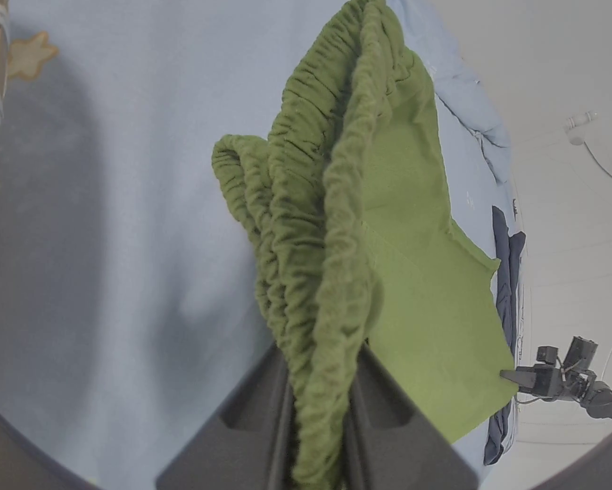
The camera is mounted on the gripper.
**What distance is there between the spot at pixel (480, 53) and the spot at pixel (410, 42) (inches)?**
45.2 inches

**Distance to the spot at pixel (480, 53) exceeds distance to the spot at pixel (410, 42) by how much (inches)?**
21.6 inches

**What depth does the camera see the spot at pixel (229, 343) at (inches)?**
5.0 inches

